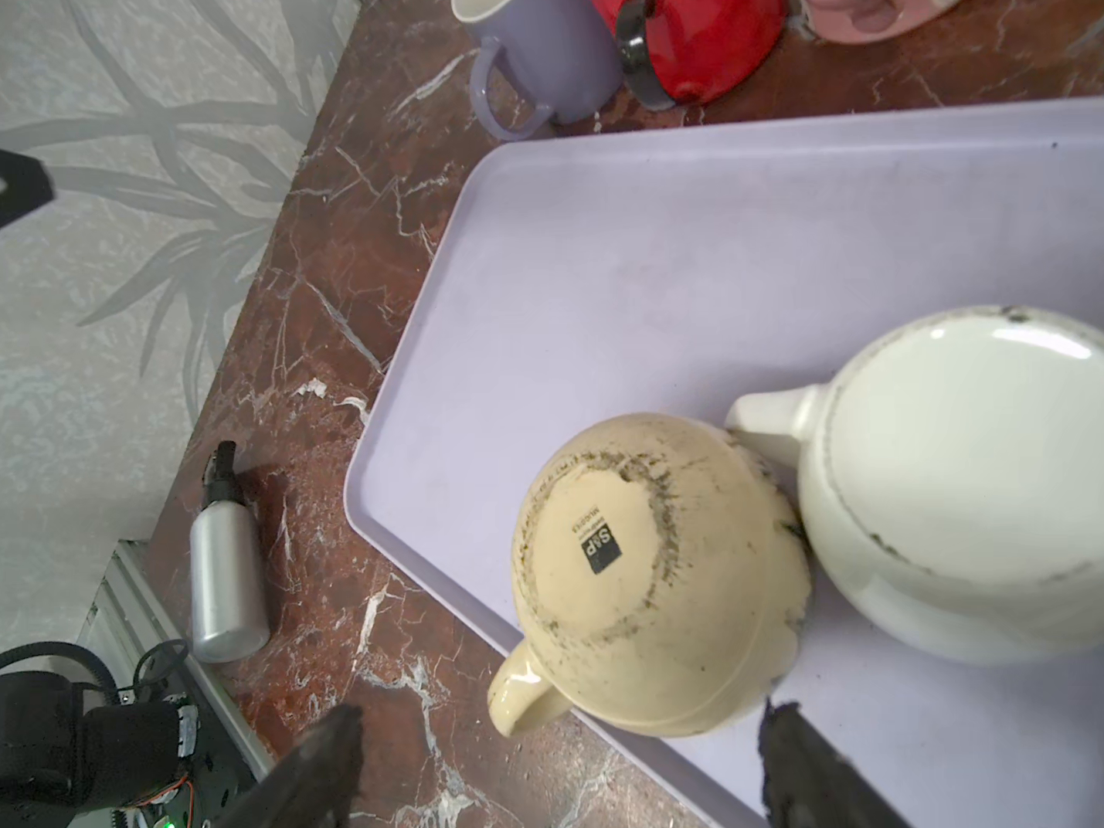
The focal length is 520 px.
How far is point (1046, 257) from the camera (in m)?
0.183
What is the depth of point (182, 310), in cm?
62.7
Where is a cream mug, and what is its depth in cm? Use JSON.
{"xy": [641, 557], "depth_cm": 14.5}
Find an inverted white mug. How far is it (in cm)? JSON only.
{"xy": [995, 486], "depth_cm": 9.5}
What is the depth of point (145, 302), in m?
0.599
